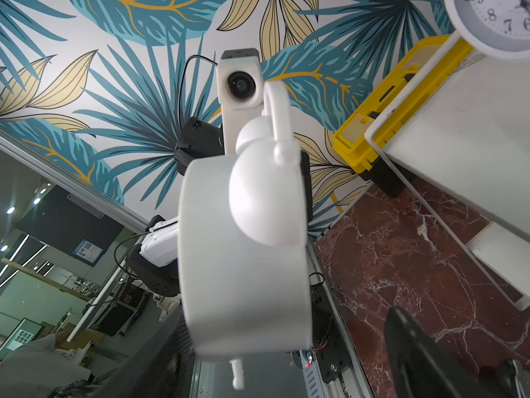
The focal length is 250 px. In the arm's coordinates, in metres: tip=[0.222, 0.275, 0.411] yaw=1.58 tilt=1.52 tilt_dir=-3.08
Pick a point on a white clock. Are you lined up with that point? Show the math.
White clock: at (521, 6)
Where the gripper would land, going straight down: (387, 386)
Error right in the picture ≈ 0.167 m
Error up in the picture ≈ 0.117 m
Picture right, in the arm's axes = (cos(yaw), sin(yaw)) = (cos(1.58), sin(1.58)) = (-0.009, 1.000)
Picture up, in the arm's axes = (-sin(yaw), cos(yaw)) = (-1.000, -0.009)
Move = error right × picture right + error up × picture up = 0.167 × (-0.009, 1.000) + 0.117 × (-1.000, -0.009) = (-0.119, 0.166) m
Target = tip + move = (0.222, 0.275) + (-0.119, 0.166) = (0.103, 0.441) m
Length of the move = √((-0.119)² + 0.166²) = 0.204 m
Lined up (within 0.02 m)? 0.204 ≥ 0.02, so no
